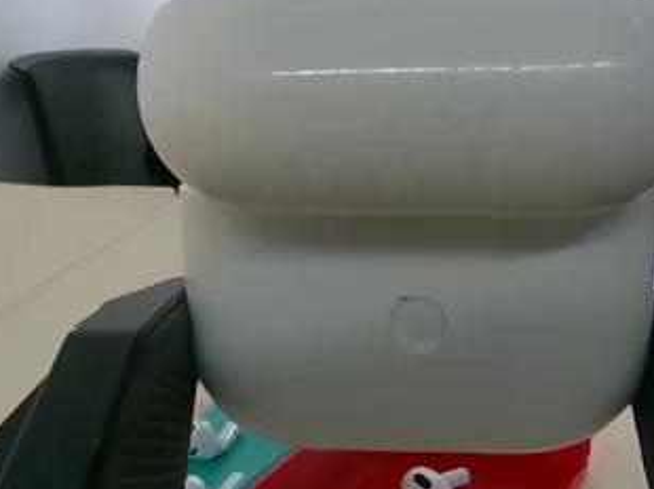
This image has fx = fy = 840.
The white case @ (420, 243) appears at a camera distance of 3.3 inches.
Seen from the camera, pixel (325, 22) lies at a depth of 3.0 inches.
The straight-line distance between pixel (283, 386) and pixel (397, 201) is 1.0 inches.
